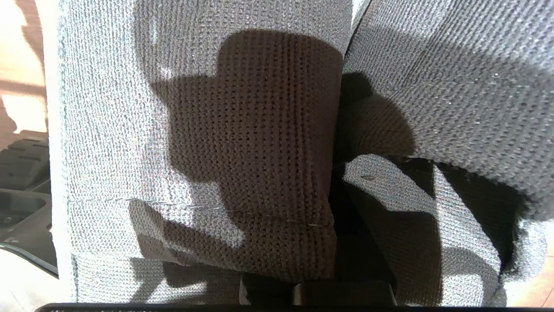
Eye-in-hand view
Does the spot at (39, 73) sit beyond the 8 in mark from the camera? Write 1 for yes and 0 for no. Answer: 1
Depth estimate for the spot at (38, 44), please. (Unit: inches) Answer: ~15.4 in
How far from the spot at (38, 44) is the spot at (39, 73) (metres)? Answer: ~0.042 m
